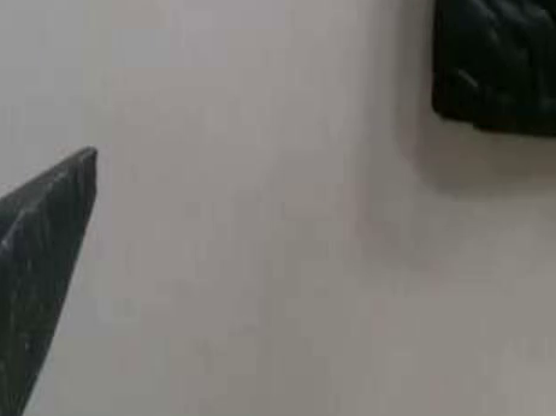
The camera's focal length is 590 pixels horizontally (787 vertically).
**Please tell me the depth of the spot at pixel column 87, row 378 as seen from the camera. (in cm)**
It's about 52.0 centimetres away.

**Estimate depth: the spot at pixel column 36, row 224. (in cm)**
Its depth is about 10.3 centimetres.

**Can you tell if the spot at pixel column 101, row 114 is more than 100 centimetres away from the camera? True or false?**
False

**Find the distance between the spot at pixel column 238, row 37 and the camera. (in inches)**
Maybe 17.7 inches.

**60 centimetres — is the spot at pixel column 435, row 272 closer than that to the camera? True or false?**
True

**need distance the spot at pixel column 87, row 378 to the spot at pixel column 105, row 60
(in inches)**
It comes to 8.2 inches.

